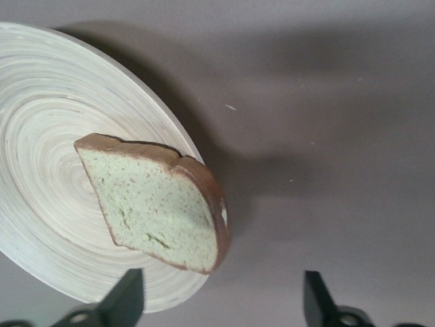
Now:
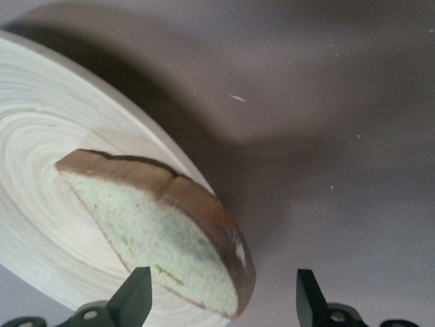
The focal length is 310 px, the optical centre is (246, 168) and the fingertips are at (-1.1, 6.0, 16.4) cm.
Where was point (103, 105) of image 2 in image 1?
[135, 98]
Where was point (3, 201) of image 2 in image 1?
[3, 175]
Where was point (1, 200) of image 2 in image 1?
[1, 174]
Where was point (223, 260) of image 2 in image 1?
[212, 217]
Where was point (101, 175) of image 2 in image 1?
[121, 151]
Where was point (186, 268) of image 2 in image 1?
[177, 230]
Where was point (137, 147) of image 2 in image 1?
[151, 134]
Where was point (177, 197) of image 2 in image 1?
[186, 167]
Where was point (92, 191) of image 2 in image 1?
[105, 165]
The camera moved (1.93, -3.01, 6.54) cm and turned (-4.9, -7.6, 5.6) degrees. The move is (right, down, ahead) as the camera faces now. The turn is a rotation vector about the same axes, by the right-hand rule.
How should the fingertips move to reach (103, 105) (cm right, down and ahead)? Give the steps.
Same point in image 1: (135, 98)
Lens distortion: small
With the camera's turn undone = (135, 98) rotated by (4.9, 7.6, -5.6) degrees = (170, 82)
Shift in x = 170 − 103 = 67 px
Pixels from centre = 170 − 246 = -76 px
Depth = (focal length × move right − pixels from centre × move ahead) / shift = (310 × 1.93 − (-76) × 6.54) / 67 = (598.3 − (-497.04)) / 67 = 1095.34 / 67 = 16.3 cm
Right of the camera = (x − centre x) × depth / focal length = (103 − 246) × 16.3 / 310 = -7.5 cm
Down from the camera = (y − centre y) × depth / focal length = (105 − 168) × 16.3 / 310 = -3.3 cm
From the fingertips = (right, down, depth) − fingertips = (-7.5, -3.3, 16.3) − (-1.1, 6.0, 16.4) = (-6.4, -9.3, -0.1) cm
Is that point where the fingertips would close? no
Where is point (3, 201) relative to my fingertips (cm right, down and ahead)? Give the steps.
Same point in image 1: (3, 175)
Lens distortion: small
With the camera's turn undone = (3, 175) rotated by (4.9, 7.6, -5.6) degrees = (64, 169)
Shift in x = 64 − 3 = 61 px
Pixels from centre = 64 − 246 = -182 px
Depth = (focal length × move right − pixels from centre × move ahead) / shift = (310 × 1.93 − (-182) × 6.54) / 61 = (598.3 − (-1190.28)) / 61 = 1788.58 / 61 = 29.3 cm
Right of the camera ≈ -23.3 cm
Down from the camera ≈ 3.1 cm
From the fingertips = (right, down, depth) − fingertips = (-23.3, 3.1, 29.3) − (-1.1, 6.0, 16.4) = (-22.2, -2.9, 12.9) cm
Is that point where the fingertips would close? no
